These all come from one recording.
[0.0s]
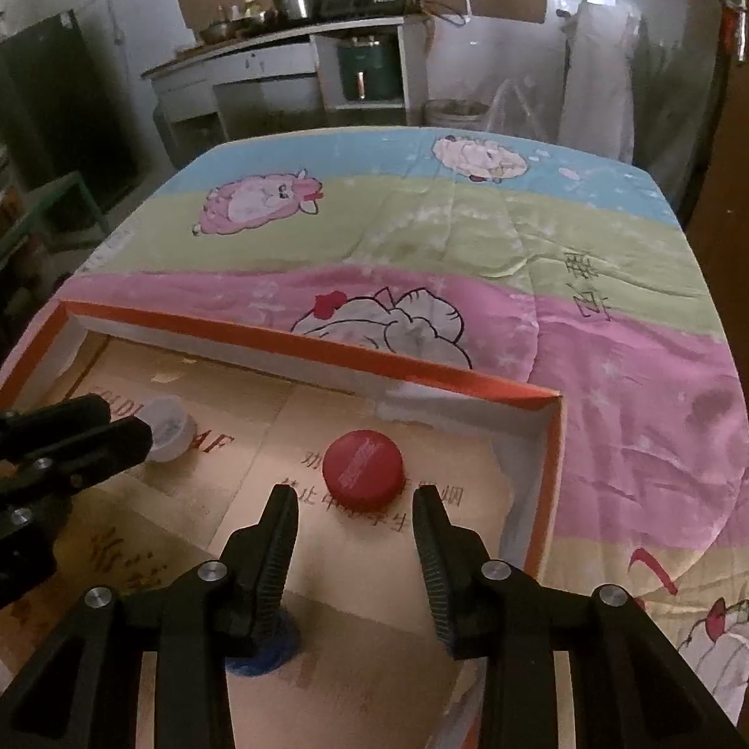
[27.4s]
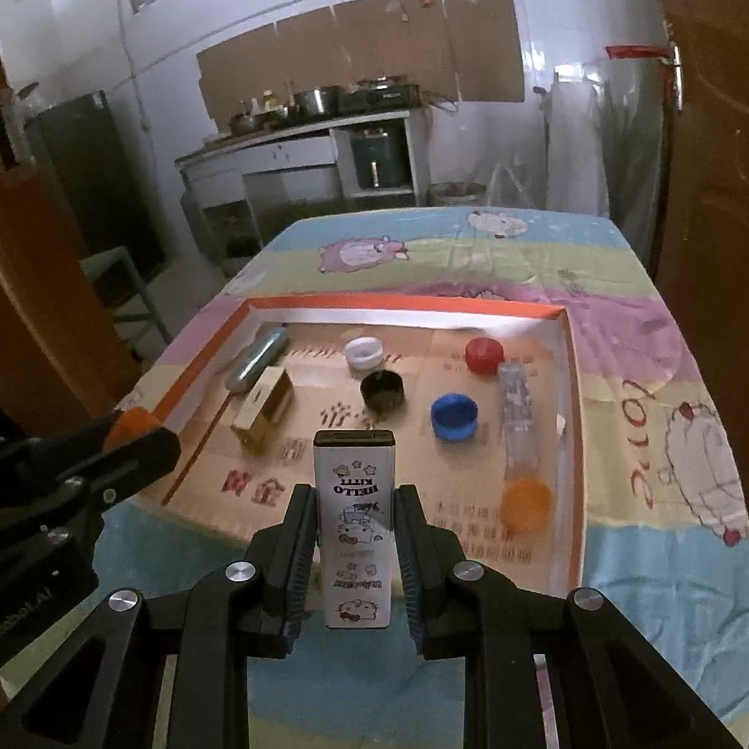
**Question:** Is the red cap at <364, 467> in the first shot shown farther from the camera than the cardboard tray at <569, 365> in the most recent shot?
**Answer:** no

